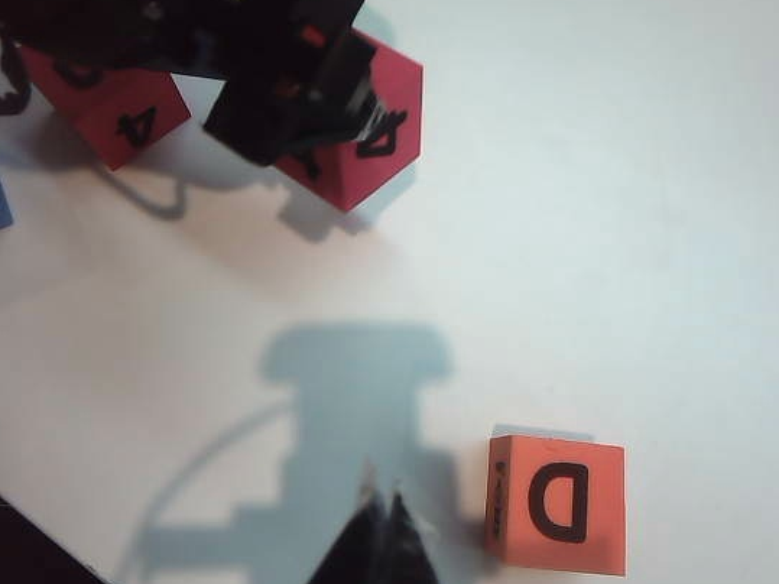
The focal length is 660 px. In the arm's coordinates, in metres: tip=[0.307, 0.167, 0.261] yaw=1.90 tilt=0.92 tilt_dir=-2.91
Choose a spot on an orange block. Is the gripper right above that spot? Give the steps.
Orange block: at (555, 490)
Spot straight below the gripper: (369, 503)
Error right in the picture ≈ 0.078 m
Error up in the picture ≈ 0.007 m
Picture right, in the arm's axes = (cos(yaw), sin(yaw)) = (cos(1.90), sin(1.90)) = (-0.323, 0.946)
Picture up, in the arm's axes = (-sin(yaw), cos(yaw)) = (-0.946, -0.323)
Move = error right · picture right + error up · picture up = 0.078 · (-0.323, 0.946) + 0.007 · (-0.946, -0.323) = (-0.032, 0.072) m
New position = tip + move = (0.307, 0.167) + (-0.032, 0.072) = (0.275, 0.239) m
Distance to move = √((-0.032)² + 0.072²) = 0.079 m
Lined up (within 0.02 m)? 0.079 ≥ 0.02, so no
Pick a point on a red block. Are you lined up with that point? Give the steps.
Red block: at (122, 110)
Spot straight below the gripper: (369, 503)
Error right in the picture ≈ -0.129 m
Error up in the picture ≈ 0.173 m
Picture right, in the arm's axes = (cos(yaw), sin(yaw)) = (cos(1.90), sin(1.90)) = (-0.323, 0.946)
Picture up, in the arm's axes = (-sin(yaw), cos(yaw)) = (-0.946, -0.323)
Move = error right · picture right + error up · picture up = -0.129 · (-0.323, 0.946) + 0.173 · (-0.946, -0.323) = (-0.122, -0.178) m
New position = tip + move = (0.307, 0.167) + (-0.122, -0.178) = (0.185, -0.011) m
Distance to move = √((-0.122)² + (-0.178)²) = 0.216 m
Lined up (within 0.02 m)? 0.216 ≥ 0.02, so no
